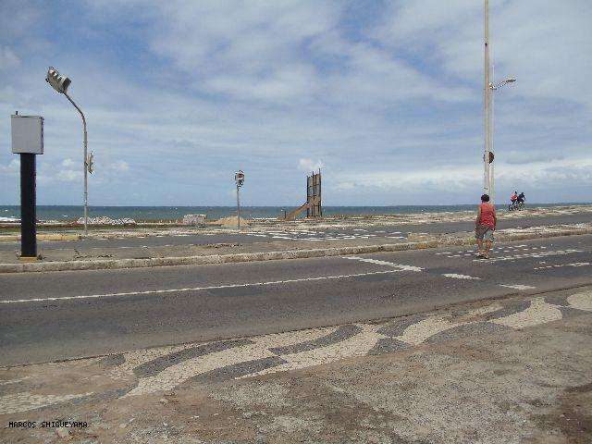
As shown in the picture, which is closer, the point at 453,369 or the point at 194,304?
the point at 453,369

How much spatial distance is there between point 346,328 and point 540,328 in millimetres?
2254

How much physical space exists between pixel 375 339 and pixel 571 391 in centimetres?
217

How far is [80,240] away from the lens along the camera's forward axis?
1950 centimetres

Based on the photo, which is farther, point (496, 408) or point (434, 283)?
point (434, 283)

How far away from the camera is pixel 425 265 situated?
1224 cm

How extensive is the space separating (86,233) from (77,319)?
15.3 m

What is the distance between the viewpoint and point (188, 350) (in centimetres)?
517

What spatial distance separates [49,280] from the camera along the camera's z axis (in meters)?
9.71

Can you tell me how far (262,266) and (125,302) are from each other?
15.4 ft

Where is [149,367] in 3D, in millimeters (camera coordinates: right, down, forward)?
(-1388, 1379, 4578)

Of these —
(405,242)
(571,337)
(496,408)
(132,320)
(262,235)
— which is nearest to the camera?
(496,408)

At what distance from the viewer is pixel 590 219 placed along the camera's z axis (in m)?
32.8

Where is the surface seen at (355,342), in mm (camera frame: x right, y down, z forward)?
(665, 1345, 5387)

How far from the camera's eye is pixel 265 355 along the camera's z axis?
4906 millimetres

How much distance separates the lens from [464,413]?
3.37 meters

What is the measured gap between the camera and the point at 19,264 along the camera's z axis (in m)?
11.1

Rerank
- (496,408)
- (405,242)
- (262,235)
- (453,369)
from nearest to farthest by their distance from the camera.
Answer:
(496,408) → (453,369) → (405,242) → (262,235)

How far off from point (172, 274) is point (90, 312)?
149 inches

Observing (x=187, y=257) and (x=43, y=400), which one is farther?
(x=187, y=257)

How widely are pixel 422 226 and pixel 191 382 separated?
86.2ft

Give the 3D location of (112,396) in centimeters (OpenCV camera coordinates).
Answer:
(-145, 137, 381)

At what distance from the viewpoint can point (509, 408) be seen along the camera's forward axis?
3.44 m
